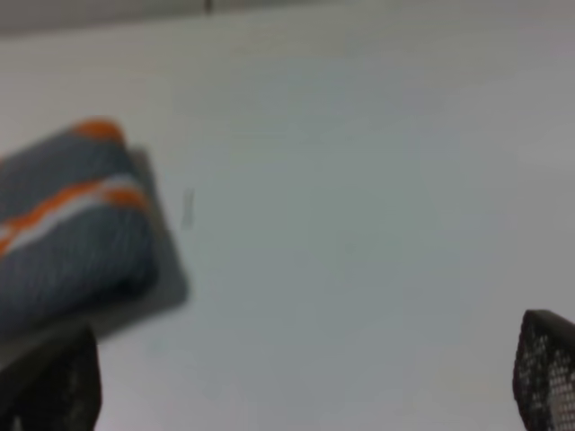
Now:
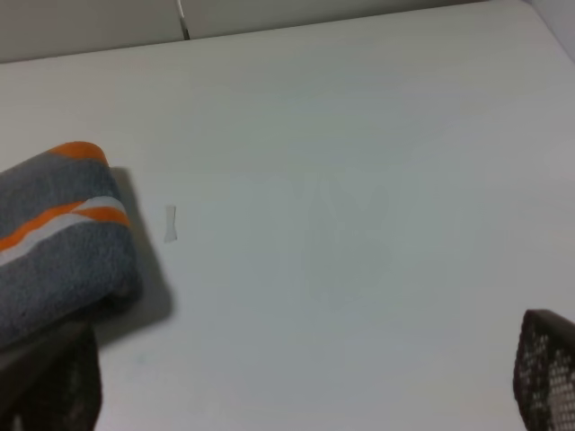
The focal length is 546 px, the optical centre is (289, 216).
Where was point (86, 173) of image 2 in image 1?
[105, 153]
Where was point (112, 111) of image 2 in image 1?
[132, 89]
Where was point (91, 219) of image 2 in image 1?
[107, 200]
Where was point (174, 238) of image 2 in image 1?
[190, 223]
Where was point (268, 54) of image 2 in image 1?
[292, 35]
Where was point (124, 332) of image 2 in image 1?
[139, 316]
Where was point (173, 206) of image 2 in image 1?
[191, 190]
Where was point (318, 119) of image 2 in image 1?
[342, 105]
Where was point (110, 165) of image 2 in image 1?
[130, 144]
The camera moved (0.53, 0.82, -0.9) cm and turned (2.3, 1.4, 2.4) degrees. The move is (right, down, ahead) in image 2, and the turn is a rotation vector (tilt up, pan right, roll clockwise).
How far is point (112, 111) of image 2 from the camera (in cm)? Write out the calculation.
Match in image 1: (132, 89)
Lens distortion: small
Without the rotation = (132, 89) rotated by (-2.3, -1.4, -2.4) degrees = (114, 118)
Shift in y = 118 - 111 = 7 px, too small to triangulate
Depth by eye ≈ 58.3 cm
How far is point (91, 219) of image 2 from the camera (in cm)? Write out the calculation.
Match in image 1: (107, 200)
Lens distortion: small
Without the rotation = (107, 200) rotated by (-2.3, -1.4, -2.4) degrees = (92, 230)
Shift in y = 230 - 219 = 11 px
Pixels from centre = 230 - 216 = 14 px
Depth = (focal length × move down - pixels from centre × move ahead) / shift = (546 × 0.82 - 14 × (-0.9)) / 11 = (447.72 - (-12.6)) / 11 = 460.32 / 11 = 41.8 cm
